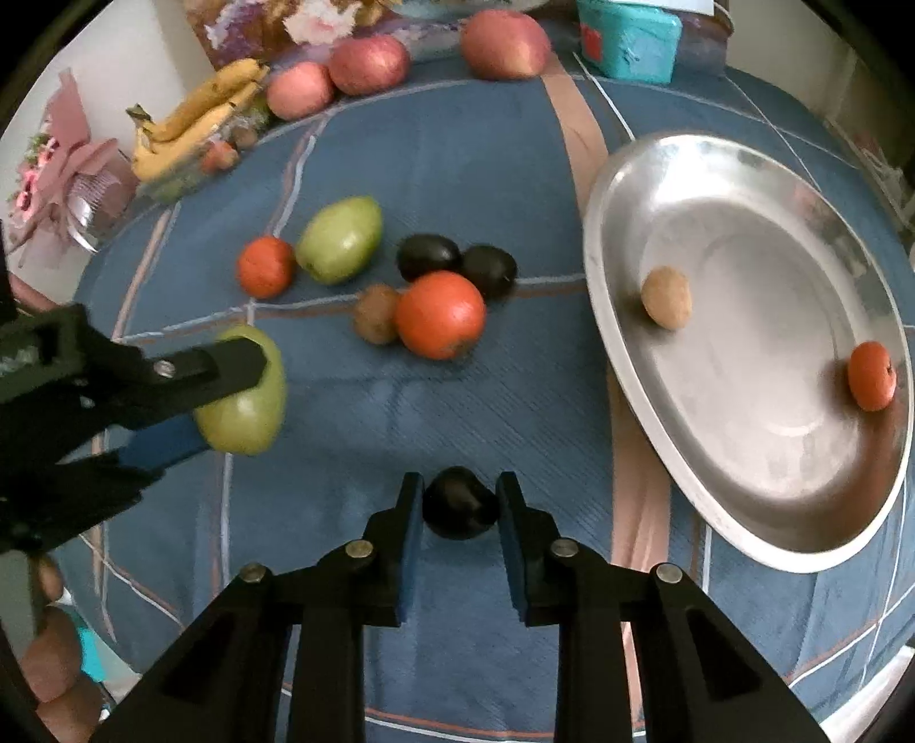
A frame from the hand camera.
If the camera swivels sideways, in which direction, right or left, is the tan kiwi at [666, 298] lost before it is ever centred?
left

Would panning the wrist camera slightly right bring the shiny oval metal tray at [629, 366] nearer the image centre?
yes

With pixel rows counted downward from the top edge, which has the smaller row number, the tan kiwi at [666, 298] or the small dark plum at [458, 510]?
the tan kiwi

